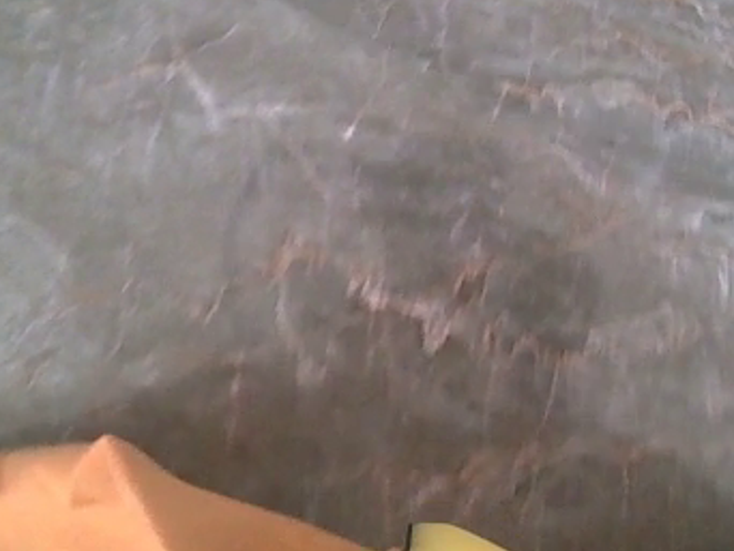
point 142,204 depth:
6.4 in
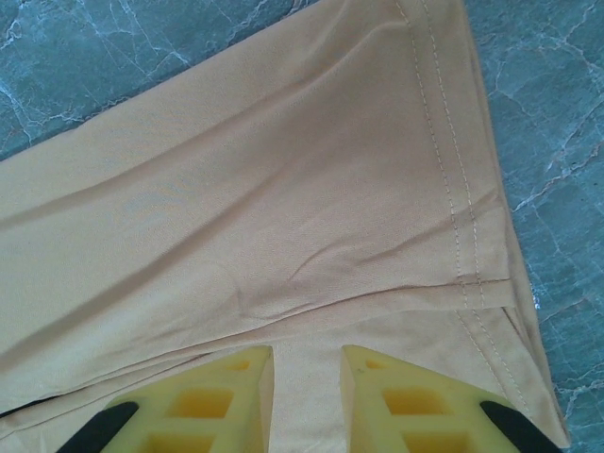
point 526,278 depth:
5.9 in
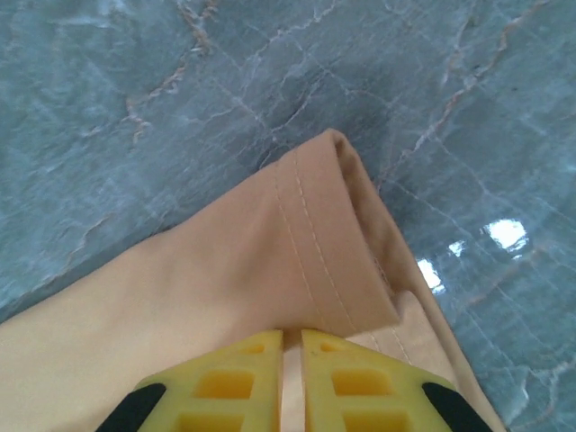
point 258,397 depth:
2.3 in
